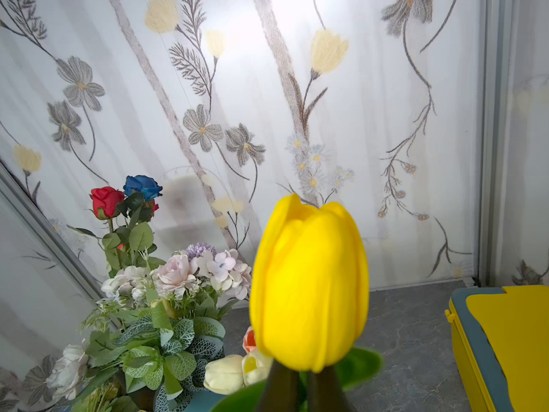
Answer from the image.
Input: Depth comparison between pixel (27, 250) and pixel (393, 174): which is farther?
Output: Pixel (27, 250) is more distant.
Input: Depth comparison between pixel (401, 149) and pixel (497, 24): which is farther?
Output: Pixel (401, 149) is more distant.
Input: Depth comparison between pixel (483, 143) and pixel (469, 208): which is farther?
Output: Pixel (469, 208) is more distant.
